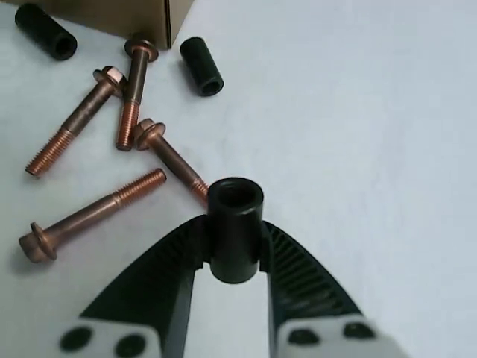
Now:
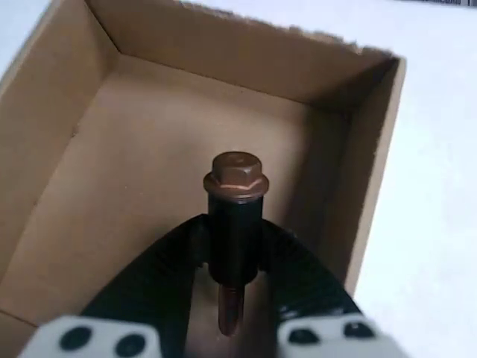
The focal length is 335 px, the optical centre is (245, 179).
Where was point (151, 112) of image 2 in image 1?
out of view
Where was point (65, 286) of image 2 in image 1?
out of view
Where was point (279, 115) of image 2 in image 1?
out of view
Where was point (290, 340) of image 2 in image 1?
on the gripper
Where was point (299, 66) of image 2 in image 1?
out of view
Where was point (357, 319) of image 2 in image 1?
on the gripper
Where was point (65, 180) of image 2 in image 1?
out of view
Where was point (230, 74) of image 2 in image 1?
out of view
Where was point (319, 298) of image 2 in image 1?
on the gripper
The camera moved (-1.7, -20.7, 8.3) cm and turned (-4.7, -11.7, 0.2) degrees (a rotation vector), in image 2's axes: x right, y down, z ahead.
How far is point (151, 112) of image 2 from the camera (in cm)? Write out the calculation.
In image 1: out of view, so can't triangulate
Depth ≈ 18.9 cm
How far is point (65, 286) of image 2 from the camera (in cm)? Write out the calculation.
In image 1: out of view, so can't triangulate
Depth ≈ 16.1 cm
